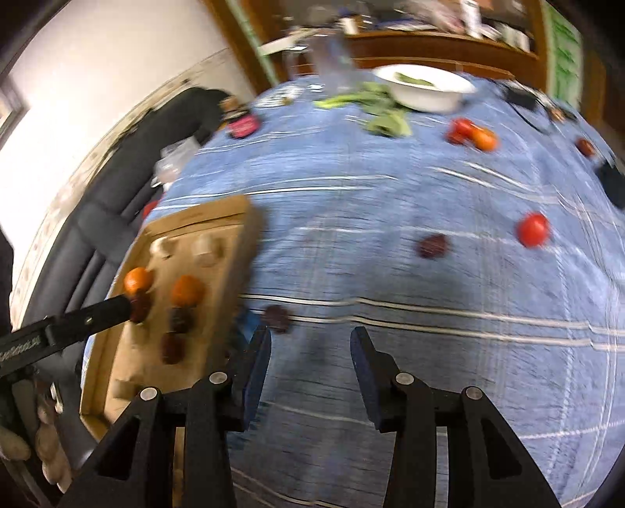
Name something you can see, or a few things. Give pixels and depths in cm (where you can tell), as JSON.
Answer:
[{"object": "dark date", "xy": [277, 319], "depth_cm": 17.9}, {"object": "white bowl", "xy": [424, 92], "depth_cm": 23.0}, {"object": "blue checked tablecloth", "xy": [391, 274], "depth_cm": 18.0}, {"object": "tomato", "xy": [533, 229]}]

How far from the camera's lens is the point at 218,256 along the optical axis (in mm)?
243

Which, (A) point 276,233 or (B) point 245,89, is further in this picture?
(B) point 245,89

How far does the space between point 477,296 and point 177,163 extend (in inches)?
33.75

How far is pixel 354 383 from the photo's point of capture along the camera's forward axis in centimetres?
14.8

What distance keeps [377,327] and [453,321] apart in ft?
0.18

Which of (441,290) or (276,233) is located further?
(276,233)

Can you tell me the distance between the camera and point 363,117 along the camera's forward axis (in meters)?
0.31

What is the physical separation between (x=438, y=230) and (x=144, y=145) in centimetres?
125.2

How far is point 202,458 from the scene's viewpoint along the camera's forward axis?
1.60 inches

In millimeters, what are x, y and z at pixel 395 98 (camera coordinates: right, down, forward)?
(132, -261, 279)

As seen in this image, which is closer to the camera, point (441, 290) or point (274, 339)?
point (441, 290)

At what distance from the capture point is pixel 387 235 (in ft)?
0.65

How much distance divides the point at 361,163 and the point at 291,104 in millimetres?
315

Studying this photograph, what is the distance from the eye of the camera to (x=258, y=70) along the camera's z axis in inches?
41.89

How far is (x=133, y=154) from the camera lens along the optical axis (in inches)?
32.03

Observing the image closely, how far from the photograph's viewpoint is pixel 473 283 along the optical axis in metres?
0.15

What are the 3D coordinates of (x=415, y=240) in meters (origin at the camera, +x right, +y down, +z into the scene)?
(0.088, -0.024, 0.185)
